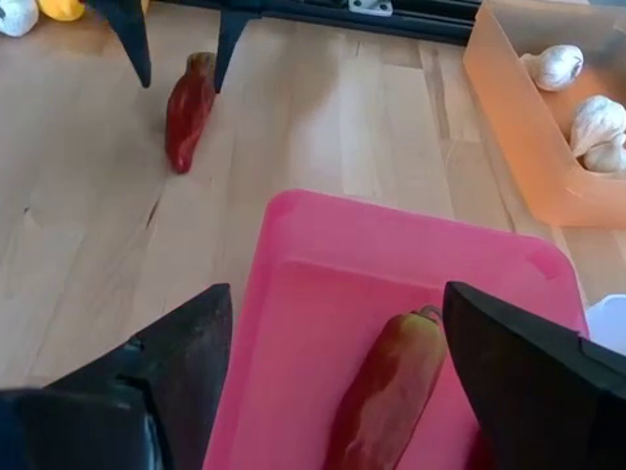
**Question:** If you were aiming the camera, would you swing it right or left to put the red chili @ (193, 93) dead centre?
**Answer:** Left

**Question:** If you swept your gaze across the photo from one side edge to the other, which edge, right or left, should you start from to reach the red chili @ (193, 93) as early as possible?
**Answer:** Left

